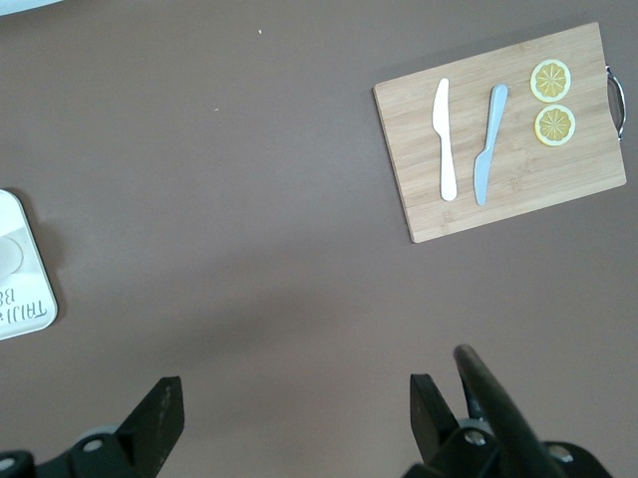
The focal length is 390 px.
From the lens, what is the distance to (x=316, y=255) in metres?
0.587

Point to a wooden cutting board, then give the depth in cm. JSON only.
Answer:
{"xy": [518, 199], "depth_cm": 56.6}

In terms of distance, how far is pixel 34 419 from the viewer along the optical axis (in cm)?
61.1

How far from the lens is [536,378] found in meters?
0.615

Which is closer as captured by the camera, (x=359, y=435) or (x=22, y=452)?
(x=22, y=452)

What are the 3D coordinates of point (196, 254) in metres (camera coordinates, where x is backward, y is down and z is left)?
(-0.585, 0.021, 0.189)

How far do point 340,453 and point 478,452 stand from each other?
1.979 ft

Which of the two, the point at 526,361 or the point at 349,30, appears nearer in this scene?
the point at 349,30

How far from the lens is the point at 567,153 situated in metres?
0.559

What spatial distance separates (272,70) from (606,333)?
2.157 ft

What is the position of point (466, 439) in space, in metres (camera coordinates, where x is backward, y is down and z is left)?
(-0.103, 0.054, -0.039)

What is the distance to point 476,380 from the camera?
11.7 centimetres

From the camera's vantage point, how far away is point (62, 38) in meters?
0.547

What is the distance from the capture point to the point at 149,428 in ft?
0.393

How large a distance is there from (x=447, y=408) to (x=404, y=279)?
0.481m

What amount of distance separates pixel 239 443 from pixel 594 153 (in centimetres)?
70.4

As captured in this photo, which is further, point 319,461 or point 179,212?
point 319,461

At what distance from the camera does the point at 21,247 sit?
0.576 metres
